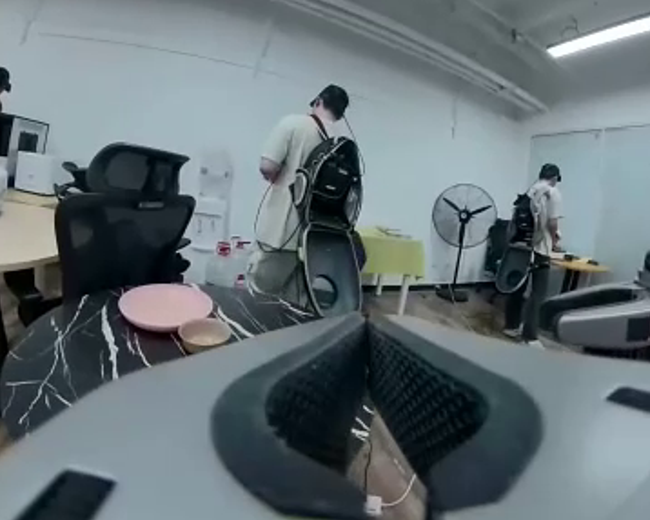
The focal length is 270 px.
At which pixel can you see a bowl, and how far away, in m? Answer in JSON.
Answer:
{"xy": [206, 335], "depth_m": 0.662}

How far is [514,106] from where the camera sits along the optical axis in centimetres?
311.2

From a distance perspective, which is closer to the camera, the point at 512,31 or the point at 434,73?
the point at 512,31

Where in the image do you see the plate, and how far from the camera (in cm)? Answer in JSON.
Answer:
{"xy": [164, 308], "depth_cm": 74.7}

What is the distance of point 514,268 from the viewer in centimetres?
237.4

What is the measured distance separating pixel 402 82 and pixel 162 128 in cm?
256.5

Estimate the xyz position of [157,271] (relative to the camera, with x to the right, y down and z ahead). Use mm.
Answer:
(-667, 72, 1052)

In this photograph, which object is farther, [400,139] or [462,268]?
[462,268]

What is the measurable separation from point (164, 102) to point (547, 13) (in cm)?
424.7

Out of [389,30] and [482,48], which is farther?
[482,48]

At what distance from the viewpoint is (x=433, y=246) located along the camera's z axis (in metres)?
3.265

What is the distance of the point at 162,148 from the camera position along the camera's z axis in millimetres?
2181

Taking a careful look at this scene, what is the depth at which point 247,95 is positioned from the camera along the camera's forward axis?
2.232m

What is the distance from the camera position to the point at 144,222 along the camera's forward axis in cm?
83.6

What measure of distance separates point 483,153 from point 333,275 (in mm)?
3185

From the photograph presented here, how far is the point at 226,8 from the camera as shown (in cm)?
189.7

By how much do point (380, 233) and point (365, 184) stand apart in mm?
726

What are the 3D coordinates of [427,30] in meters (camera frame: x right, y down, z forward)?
(1.109, -2.504, 2.186)

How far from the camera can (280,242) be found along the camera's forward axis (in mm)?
1327
